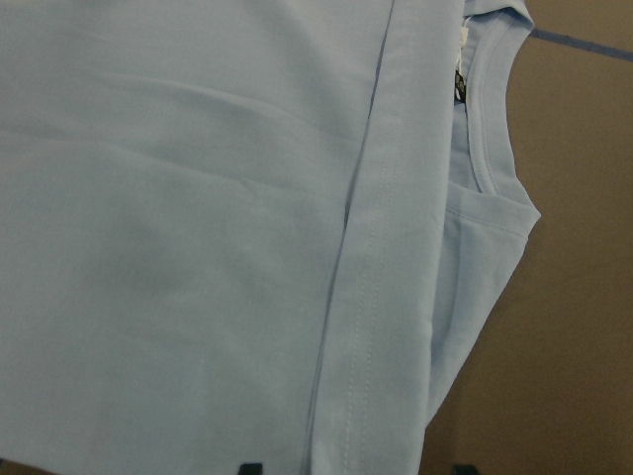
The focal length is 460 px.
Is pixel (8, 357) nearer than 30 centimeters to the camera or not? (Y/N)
Y
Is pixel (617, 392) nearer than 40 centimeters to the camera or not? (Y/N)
Y
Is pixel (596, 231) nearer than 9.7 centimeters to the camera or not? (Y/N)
N
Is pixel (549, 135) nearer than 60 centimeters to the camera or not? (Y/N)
Y
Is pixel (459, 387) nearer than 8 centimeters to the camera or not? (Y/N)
N
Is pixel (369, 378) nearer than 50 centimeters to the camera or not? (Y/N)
Y
